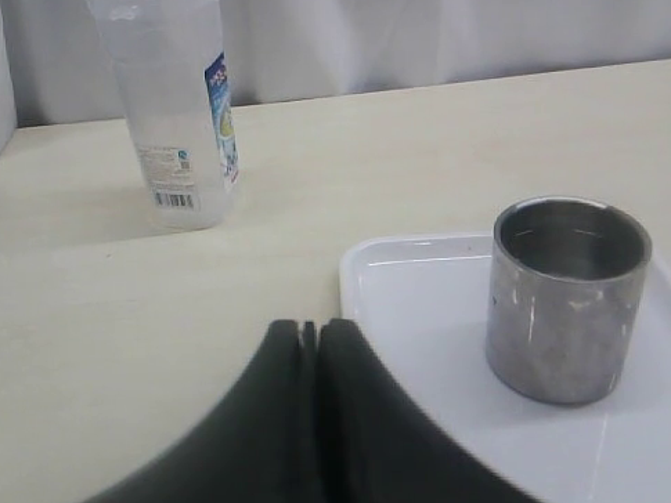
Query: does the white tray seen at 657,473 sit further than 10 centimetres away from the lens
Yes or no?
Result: yes
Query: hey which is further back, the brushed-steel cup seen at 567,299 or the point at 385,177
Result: point at 385,177
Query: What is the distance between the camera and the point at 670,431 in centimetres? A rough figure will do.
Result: 33
